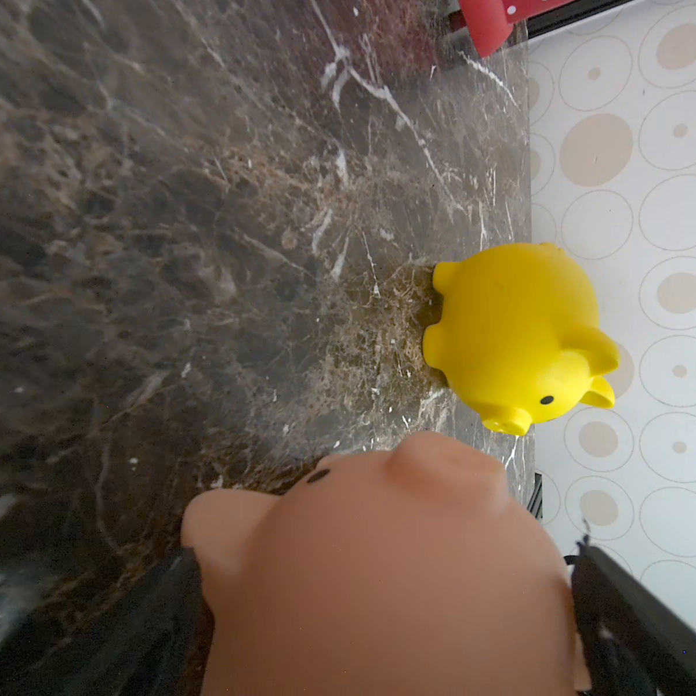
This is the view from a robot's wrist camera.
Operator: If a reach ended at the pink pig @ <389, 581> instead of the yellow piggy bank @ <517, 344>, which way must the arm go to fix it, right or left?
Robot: right
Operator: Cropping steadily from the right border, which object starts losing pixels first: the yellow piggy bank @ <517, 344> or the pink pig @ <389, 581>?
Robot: the yellow piggy bank
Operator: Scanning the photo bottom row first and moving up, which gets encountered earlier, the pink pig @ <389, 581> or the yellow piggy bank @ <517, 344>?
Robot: the pink pig
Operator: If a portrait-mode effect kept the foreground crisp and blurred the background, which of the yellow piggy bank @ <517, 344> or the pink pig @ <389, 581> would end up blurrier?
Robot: the yellow piggy bank
